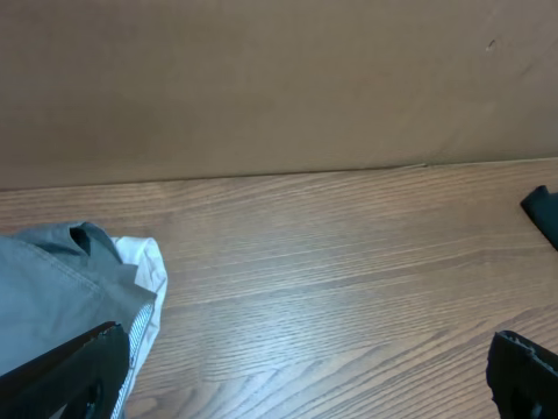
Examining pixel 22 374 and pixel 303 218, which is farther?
pixel 303 218

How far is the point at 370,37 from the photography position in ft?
1.116

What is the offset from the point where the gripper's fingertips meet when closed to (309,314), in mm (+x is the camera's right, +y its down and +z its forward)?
(32, 98, 378)

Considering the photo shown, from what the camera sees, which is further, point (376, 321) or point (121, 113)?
point (376, 321)

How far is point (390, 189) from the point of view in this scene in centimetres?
58.4

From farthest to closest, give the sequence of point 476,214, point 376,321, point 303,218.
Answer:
point 476,214, point 303,218, point 376,321

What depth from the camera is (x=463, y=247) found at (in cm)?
56.5

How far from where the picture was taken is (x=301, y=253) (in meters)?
0.507

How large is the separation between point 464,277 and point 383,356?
184mm

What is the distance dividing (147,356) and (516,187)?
0.645 m

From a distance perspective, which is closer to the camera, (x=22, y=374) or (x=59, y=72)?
(x=22, y=374)

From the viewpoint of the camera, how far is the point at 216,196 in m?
0.517

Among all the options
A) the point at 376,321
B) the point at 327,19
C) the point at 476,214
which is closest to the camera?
the point at 327,19

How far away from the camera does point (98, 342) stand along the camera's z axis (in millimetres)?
86

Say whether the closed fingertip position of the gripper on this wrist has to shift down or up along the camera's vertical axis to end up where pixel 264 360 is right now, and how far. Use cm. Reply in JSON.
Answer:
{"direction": "down", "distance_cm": 14.1}

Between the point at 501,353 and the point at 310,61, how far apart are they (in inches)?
12.62

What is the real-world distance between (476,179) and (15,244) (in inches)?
25.42

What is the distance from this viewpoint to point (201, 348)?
433 mm

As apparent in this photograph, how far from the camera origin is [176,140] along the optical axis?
16.99 inches

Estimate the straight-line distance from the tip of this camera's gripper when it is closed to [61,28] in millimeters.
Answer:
297

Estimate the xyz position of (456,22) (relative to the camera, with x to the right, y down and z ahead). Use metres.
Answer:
(0.167, -0.176, 0.341)

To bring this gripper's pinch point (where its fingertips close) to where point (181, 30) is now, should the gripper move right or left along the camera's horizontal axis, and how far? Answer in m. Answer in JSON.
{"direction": "left", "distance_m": 0.082}

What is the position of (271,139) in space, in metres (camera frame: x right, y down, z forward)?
(-0.008, -0.086, 0.464)

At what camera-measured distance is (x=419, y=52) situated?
1.213 ft

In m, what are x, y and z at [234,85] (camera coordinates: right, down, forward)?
(-0.042, -0.118, 0.366)

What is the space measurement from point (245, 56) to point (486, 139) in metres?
0.442

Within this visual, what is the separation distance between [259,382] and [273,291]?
106 mm
